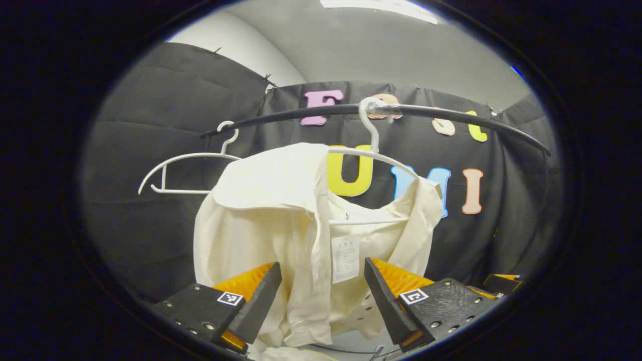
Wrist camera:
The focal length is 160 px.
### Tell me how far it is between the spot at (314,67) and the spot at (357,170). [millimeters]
2679

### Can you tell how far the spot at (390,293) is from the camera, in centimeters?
7.4

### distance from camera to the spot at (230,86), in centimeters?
88.1

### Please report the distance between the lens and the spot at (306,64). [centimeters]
211.1

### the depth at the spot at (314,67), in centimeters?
220.0

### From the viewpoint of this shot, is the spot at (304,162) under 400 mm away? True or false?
True

